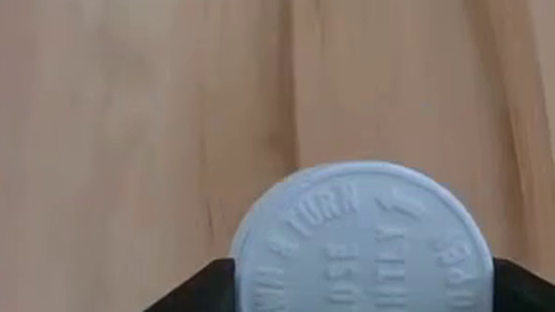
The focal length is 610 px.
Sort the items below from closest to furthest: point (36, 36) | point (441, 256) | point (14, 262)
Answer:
point (441, 256)
point (14, 262)
point (36, 36)

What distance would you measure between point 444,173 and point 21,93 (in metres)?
0.156

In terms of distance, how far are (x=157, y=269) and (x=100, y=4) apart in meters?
0.104

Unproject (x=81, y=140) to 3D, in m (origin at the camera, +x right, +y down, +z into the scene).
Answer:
(-0.070, -0.006, 0.223)

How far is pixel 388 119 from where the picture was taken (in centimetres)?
22.2

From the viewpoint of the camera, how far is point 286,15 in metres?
0.235

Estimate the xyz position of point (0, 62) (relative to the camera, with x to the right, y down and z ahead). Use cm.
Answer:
(-10.2, -3.4, 23.2)

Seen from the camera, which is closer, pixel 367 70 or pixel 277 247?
pixel 277 247

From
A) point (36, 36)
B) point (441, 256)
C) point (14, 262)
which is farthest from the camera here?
point (36, 36)

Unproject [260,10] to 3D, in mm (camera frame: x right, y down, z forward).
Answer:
(-6, -56, 236)

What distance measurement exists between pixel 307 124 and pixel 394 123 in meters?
0.032

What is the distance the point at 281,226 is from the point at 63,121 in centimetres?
15.3

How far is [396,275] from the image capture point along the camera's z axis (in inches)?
3.66

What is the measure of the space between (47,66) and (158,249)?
0.081 metres

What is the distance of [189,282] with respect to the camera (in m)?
0.094

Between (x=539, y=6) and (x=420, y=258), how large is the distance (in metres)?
0.179

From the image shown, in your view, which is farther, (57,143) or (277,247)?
(57,143)

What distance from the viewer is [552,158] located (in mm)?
217

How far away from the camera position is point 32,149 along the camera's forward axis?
0.728ft

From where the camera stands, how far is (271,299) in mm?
93

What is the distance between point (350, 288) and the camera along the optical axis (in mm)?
93

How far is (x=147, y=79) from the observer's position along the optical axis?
0.229 meters
